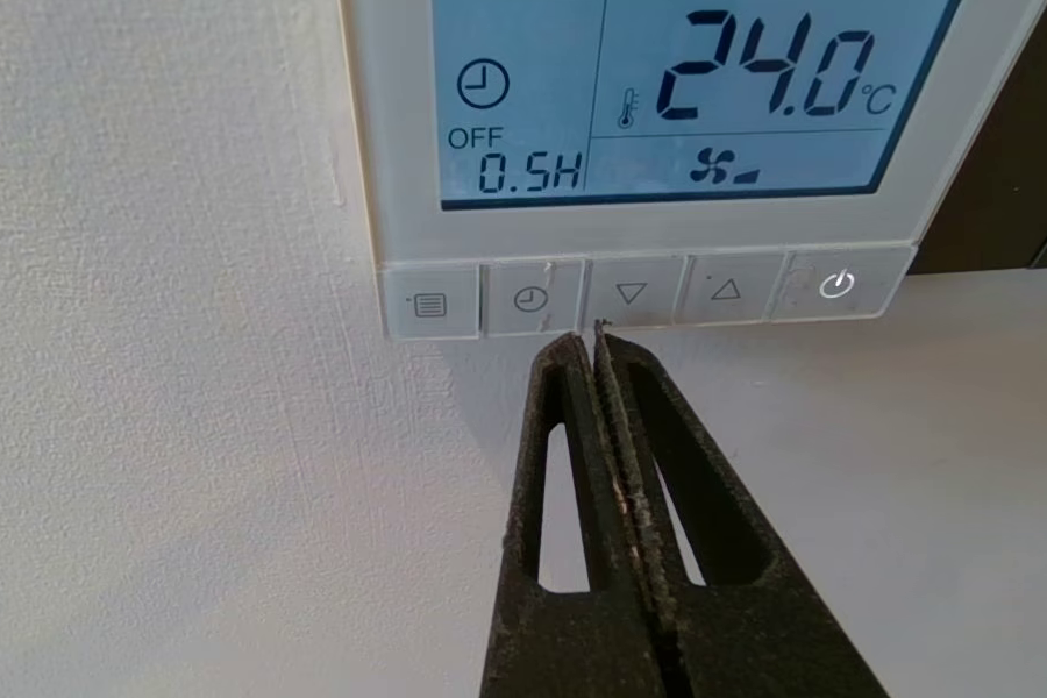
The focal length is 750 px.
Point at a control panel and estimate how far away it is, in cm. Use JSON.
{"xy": [668, 233], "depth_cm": 10.8}
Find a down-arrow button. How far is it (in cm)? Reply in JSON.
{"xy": [631, 294], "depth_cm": 11.6}
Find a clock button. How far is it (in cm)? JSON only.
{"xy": [532, 299], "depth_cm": 11.5}
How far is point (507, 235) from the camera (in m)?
0.11
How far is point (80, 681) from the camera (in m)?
0.22
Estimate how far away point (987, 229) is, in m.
0.12
